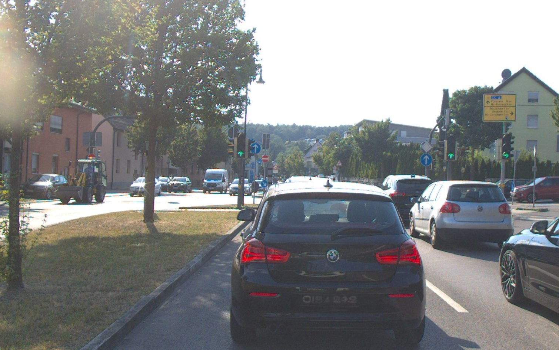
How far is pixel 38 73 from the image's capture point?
6.46 metres

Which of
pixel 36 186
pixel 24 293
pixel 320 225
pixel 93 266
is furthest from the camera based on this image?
pixel 36 186

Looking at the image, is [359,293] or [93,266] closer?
[359,293]

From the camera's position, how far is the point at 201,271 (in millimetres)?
9602

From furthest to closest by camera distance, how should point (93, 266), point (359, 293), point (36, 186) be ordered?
point (36, 186) → point (93, 266) → point (359, 293)

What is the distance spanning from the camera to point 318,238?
15.8 feet

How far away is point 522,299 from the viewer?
7.16 m

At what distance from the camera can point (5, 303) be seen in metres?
6.43

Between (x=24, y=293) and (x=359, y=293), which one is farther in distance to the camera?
(x=24, y=293)

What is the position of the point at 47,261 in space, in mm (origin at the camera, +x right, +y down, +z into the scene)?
(-3665, 1304, 9642)

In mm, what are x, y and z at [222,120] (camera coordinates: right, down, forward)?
(-1666, -1513, 17591)

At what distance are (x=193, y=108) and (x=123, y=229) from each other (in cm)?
448

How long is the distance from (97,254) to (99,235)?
3.22 metres

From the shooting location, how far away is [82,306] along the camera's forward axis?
6.45 meters

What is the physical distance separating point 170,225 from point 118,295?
33.1 ft

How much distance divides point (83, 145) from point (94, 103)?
31641mm

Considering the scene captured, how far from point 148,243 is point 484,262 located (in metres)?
6.77

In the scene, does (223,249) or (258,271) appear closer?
(258,271)

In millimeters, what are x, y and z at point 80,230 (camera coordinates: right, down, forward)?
(-4962, 1325, 15189)

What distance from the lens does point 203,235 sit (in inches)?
563

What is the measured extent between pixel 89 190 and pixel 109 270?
84.3 feet

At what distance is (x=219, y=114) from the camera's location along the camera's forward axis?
1732 cm

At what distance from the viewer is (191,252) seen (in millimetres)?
10884
